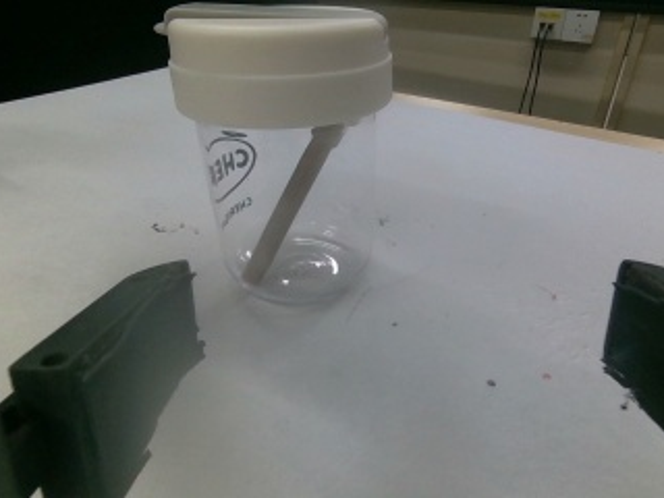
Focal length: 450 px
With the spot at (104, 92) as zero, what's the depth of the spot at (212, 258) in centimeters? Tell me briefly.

Approximately -29.3 centimetres.

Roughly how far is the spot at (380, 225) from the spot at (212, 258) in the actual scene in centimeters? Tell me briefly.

About 9.6 centimetres, straight-line.

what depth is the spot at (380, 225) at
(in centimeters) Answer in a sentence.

The spot at (380, 225) sits about 26.6 centimetres away.

